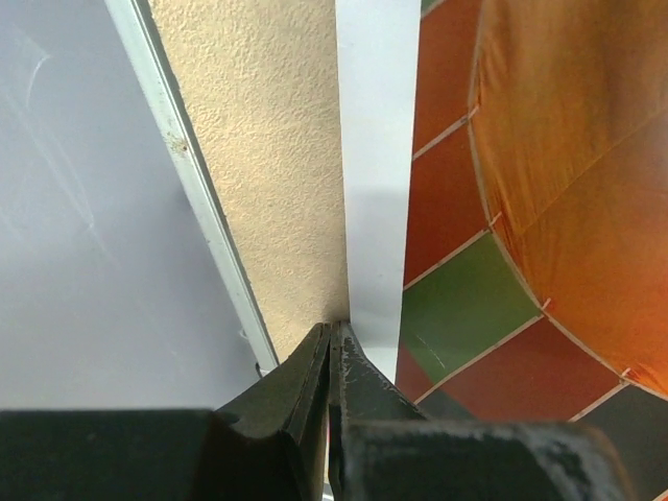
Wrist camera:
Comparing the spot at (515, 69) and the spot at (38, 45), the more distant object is the spot at (38, 45).
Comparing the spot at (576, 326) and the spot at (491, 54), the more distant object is the spot at (576, 326).
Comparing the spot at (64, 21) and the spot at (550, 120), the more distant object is the spot at (64, 21).
